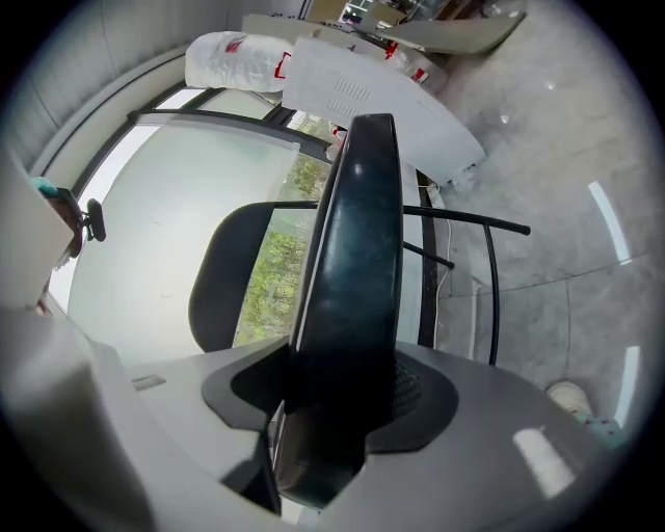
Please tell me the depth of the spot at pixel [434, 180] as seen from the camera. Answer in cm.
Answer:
~61.3 centimeters.
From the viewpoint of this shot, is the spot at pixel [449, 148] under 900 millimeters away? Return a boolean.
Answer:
True
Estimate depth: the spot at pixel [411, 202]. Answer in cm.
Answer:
~65.3 centimeters.
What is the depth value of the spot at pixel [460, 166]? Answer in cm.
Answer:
~49.6 centimeters.
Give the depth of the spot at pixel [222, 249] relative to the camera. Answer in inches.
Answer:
~10.3 inches.
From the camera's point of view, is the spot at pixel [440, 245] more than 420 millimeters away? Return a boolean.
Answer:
True
